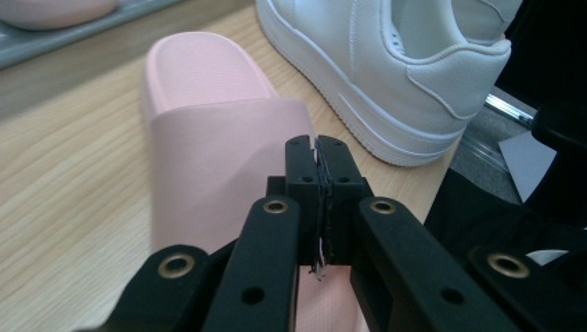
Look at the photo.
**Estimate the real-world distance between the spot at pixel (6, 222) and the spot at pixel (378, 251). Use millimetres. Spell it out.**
one hundred ninety-three millimetres

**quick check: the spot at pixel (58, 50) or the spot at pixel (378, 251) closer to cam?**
the spot at pixel (378, 251)

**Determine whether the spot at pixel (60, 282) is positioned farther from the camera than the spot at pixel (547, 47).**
no

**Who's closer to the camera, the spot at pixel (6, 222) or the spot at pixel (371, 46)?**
the spot at pixel (6, 222)

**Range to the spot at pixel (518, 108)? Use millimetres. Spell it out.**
one thousand three hundred thirty-one millimetres

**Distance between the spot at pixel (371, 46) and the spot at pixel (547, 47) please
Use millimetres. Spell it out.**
one thousand two hundred sixty-one millimetres

